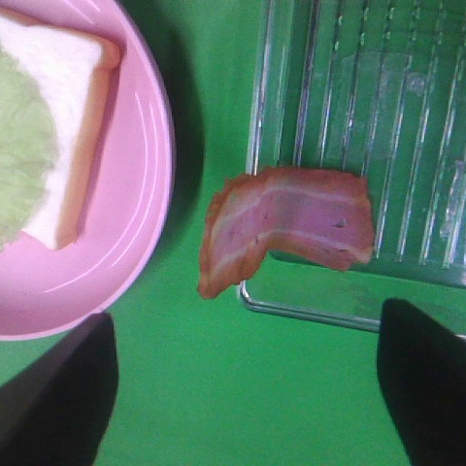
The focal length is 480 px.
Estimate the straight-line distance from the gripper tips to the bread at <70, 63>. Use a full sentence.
The gap from the gripper tips to the bread at <70, 63> is around 16.0 cm.

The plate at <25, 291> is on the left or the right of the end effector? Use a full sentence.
Compared with the jaws, the plate at <25, 291> is off to the left.

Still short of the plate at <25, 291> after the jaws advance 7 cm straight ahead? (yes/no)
yes

